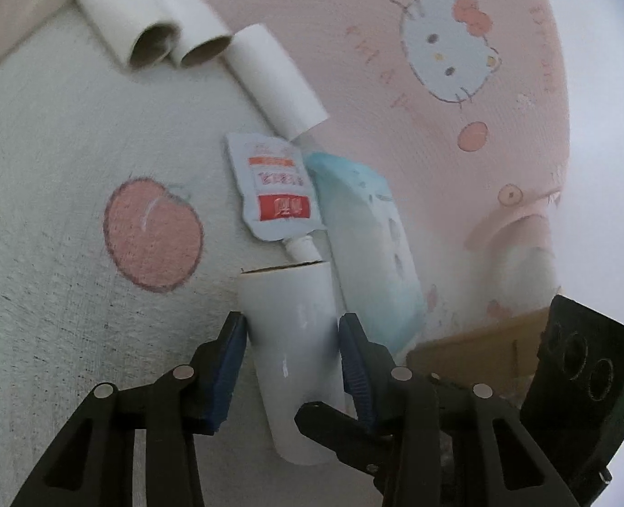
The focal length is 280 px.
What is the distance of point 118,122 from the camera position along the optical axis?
0.374 feet

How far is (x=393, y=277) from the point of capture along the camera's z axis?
0.688ft

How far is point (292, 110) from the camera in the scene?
0.204 m

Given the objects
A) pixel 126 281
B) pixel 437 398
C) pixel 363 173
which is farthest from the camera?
pixel 363 173

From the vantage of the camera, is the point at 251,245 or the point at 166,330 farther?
the point at 251,245

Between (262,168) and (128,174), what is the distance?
9.0 cm

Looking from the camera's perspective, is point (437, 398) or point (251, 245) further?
point (251, 245)

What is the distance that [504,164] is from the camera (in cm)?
37.4

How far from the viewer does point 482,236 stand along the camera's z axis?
42.5cm

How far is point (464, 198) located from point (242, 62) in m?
0.396

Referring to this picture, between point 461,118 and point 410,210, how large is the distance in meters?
0.177

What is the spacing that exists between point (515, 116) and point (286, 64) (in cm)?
40.1

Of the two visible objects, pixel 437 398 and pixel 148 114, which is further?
pixel 148 114

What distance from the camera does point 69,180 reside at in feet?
0.293

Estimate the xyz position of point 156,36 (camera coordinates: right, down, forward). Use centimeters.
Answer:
(-10.3, -14.8, 12.4)

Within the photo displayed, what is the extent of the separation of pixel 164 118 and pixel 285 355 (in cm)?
15.0

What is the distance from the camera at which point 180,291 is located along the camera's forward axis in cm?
12.5

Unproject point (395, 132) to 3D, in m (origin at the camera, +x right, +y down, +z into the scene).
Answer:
(0.114, -0.162, 0.342)

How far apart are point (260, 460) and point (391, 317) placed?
0.135 metres

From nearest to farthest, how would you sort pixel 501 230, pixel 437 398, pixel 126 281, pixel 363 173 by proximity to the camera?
pixel 437 398 < pixel 126 281 < pixel 363 173 < pixel 501 230

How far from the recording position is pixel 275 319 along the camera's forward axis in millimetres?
110

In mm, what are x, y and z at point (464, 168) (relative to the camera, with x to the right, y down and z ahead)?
(254, -140, 400)

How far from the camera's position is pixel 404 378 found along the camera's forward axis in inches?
3.02
